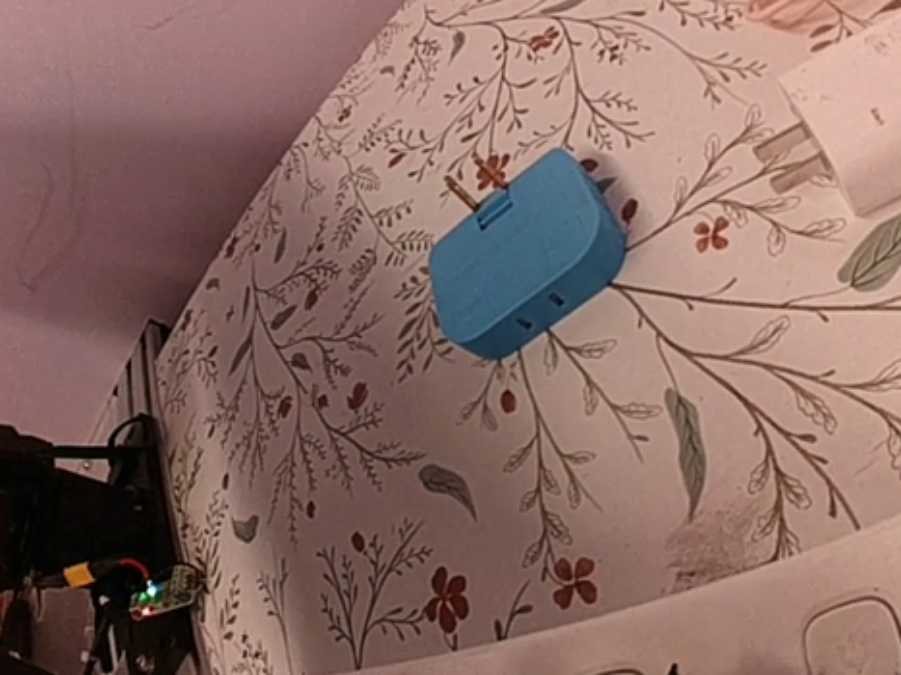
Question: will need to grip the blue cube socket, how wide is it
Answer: around 6.5 cm

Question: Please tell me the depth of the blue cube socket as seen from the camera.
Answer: around 19.7 cm

